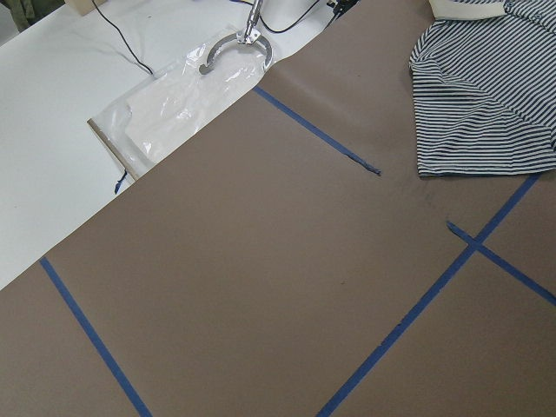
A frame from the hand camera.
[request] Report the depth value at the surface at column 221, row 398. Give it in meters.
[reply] 0.442 meters
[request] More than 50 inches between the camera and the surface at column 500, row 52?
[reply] No
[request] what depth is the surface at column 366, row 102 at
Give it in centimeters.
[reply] 60.3 centimeters
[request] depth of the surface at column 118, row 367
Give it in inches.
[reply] 18.6 inches
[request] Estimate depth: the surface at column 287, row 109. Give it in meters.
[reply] 0.619 meters
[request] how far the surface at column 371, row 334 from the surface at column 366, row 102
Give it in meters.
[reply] 0.337 meters
